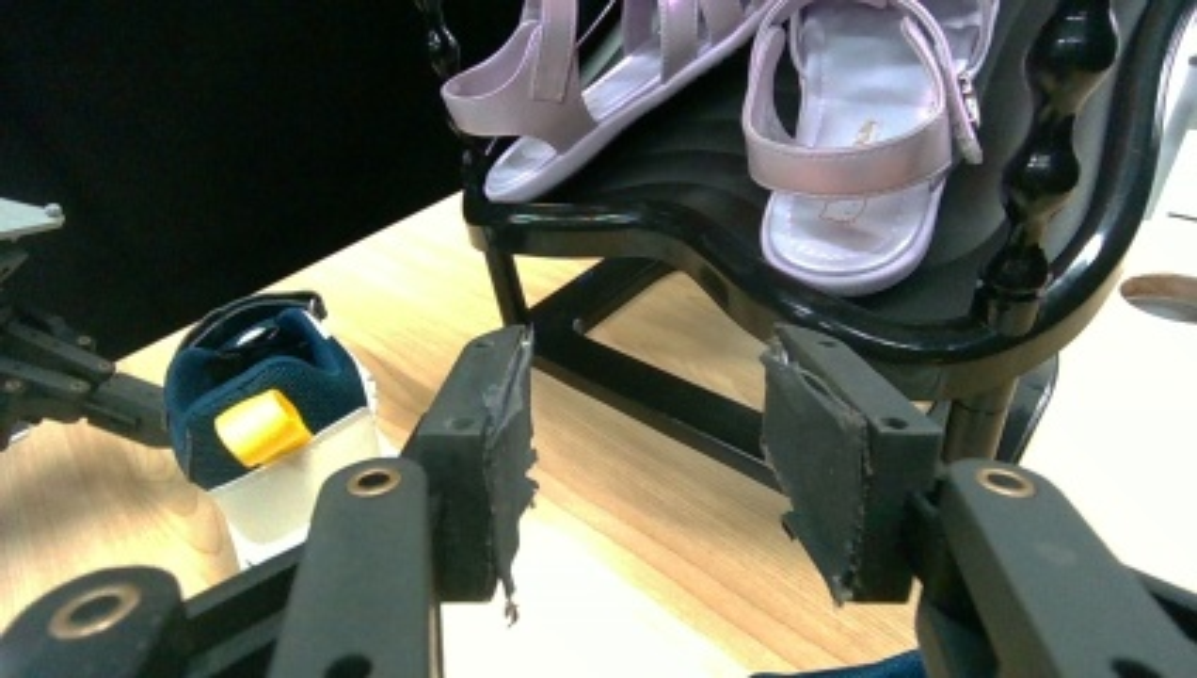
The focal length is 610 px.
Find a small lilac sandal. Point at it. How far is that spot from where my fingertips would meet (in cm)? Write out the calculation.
Where the fingertips would meet: at (645, 385), depth ≈ 11.2 cm
Small lilac sandal: at (887, 55), depth ≈ 22.7 cm
Forward = object depth - fingertip depth = 22.7 - 11.2 = 11.5 cm
Right of the fingertips ≈ 10.0 cm
Down from the fingertips ≈ -11.4 cm
Total distance = sqrt(forward^2 + right^2 + down^2) = sqrt(11.5^2 + 10.0^2 + (-11.4)^2) = 19.0 cm
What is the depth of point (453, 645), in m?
0.234
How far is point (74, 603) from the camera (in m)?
0.053
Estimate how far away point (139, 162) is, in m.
0.929
